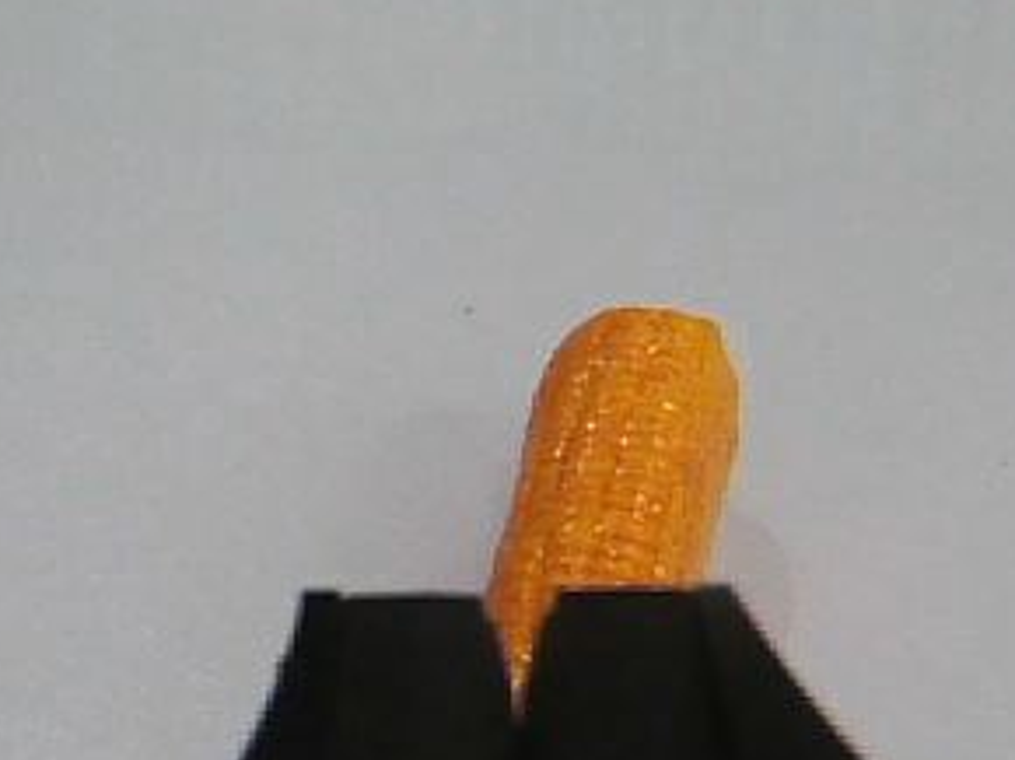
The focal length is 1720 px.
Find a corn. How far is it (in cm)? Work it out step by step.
Location: (631, 425)
Edge pixels: (520, 484), (714, 531)
Apparent size = √((714 - 520)² + (531 - 484)²) = 200 px
True size ≈ 3.9 cm
Distance from the camera = focal length × true size / apparent size = 1720 × 3.9 / 200 = 33.5 cm
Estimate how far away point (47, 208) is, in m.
0.506
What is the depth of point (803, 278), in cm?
47.0
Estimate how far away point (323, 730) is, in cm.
9.9
